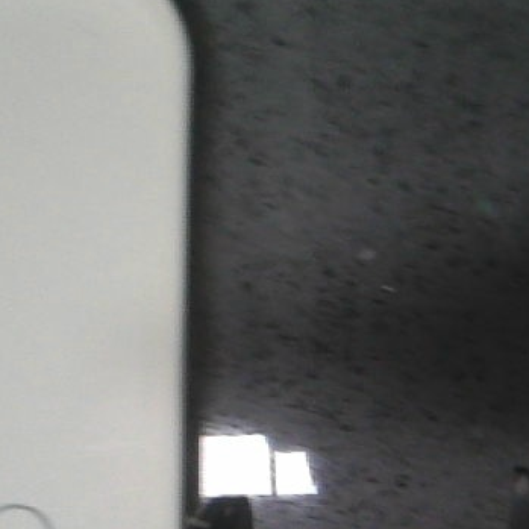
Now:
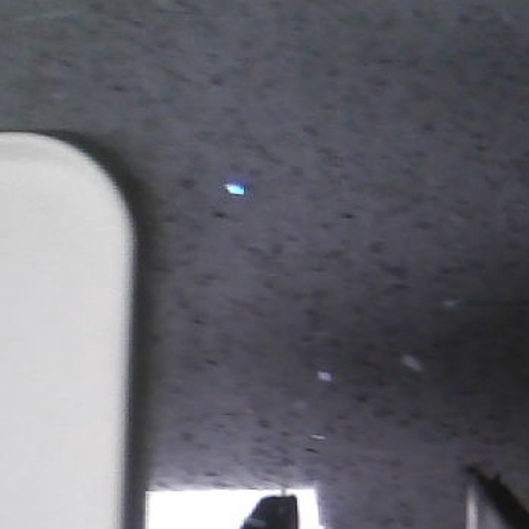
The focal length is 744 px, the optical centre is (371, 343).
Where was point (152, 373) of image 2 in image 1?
[201, 213]
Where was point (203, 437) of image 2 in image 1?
[258, 283]
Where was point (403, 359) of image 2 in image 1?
[472, 199]
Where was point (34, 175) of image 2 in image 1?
out of view
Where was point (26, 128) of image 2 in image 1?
out of view
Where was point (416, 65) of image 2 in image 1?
out of view
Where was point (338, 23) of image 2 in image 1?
out of view
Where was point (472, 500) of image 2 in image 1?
on the gripper
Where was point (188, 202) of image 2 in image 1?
[237, 22]
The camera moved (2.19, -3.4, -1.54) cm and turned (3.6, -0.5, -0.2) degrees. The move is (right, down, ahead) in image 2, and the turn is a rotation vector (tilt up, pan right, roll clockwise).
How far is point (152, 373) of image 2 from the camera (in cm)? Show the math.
In image 1: (201, 213)
Lens distortion: small
Corrected for the turn = (201, 213) rotated by (-3.6, 0.5, 0.2) degrees = (210, 260)
Parallax in y = 260 - 373 = -113 px
Pixels from centre = 260 - 343 = -83 px
Depth = (focal length · move down - pixels from centre · move ahead) / parallax = (744 · (-3.4) - (-83) · (-1.54)) / (-113) = (-2529.6 - 127.82) / (-113) = -2657.42 / (-113) = 23.5 cm
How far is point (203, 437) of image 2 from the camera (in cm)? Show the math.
In image 1: (258, 283)
Lens distortion: small
Corrected for the turn = (258, 283) rotated by (-3.6, 0.5, 0.2) degrees = (265, 330)
Parallax in y = 330 - 437 = -107 px
Pixels from centre = 330 - 343 = -13 px
Depth = (focal length · move down - pixels from centre · move ahead) / parallax = (744 · (-3.4) - (-13) · (-1.54)) / (-107) = (-2529.6 - 20.02) / (-107) = -2549.62 / (-107) = 23.8 cm
